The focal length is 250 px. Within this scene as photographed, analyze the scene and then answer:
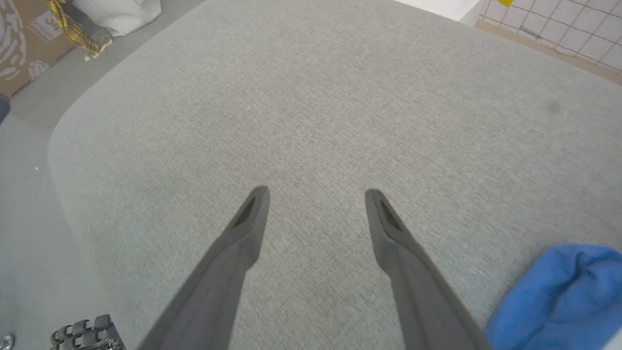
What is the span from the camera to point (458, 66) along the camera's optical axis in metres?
0.254

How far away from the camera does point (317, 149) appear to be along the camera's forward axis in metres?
0.231

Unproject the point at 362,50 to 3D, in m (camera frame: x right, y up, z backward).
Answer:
(0.059, 0.142, -0.283)

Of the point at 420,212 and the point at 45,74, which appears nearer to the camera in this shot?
the point at 420,212

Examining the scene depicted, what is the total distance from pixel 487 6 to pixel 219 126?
78.5 centimetres

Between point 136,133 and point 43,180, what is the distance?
31.29 inches

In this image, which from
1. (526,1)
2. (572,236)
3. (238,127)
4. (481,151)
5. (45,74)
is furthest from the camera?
(45,74)

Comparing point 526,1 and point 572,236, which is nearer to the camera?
point 572,236

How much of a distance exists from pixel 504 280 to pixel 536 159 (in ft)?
0.329

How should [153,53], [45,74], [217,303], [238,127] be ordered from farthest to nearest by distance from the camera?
[45,74] → [153,53] → [238,127] → [217,303]

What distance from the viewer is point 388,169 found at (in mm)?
211

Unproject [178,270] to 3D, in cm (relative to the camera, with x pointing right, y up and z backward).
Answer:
(-11.4, -8.2, -21.6)

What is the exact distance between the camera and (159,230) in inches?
9.33

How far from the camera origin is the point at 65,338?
0.371 metres

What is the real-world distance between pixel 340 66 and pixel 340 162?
121 mm

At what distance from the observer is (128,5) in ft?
3.476

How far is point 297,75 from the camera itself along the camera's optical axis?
0.278 m

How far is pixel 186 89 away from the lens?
12.15 inches

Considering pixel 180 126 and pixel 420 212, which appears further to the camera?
pixel 180 126

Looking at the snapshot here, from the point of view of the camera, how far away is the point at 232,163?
244mm

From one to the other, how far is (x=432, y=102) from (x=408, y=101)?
2.1 centimetres

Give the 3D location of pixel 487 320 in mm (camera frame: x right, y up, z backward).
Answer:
(110, -90, -156)

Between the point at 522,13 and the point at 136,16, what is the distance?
146.3 cm
